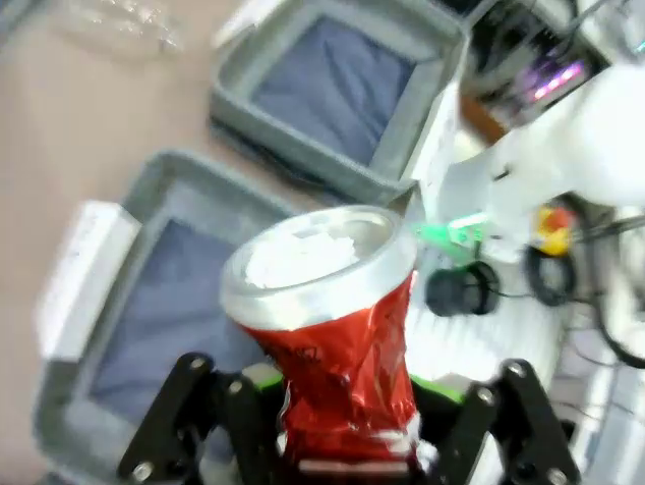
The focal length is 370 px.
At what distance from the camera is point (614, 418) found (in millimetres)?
523

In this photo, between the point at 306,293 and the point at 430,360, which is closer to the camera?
the point at 306,293

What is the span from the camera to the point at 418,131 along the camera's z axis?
1.365 ft

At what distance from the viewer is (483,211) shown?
1.757 ft

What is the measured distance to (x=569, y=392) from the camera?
1.902ft

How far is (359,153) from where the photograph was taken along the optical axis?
43.6 cm

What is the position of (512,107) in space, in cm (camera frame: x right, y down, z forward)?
(93.7, -67.1, 157.8)

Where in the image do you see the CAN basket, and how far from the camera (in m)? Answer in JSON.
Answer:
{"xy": [334, 85], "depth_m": 0.449}

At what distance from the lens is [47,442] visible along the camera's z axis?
210 millimetres

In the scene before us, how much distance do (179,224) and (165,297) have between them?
0.075m

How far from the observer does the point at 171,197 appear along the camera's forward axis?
13.67 inches

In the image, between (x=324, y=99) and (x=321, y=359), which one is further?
(x=324, y=99)

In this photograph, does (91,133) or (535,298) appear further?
(535,298)

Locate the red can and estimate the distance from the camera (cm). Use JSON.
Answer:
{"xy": [339, 356], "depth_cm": 7.8}

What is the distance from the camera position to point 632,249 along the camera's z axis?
2.139 ft

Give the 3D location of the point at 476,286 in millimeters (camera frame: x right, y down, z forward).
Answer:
(245, 70, 551)

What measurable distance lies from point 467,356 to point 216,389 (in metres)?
0.584

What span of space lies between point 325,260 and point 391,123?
0.400m

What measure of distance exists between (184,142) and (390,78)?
0.289 metres
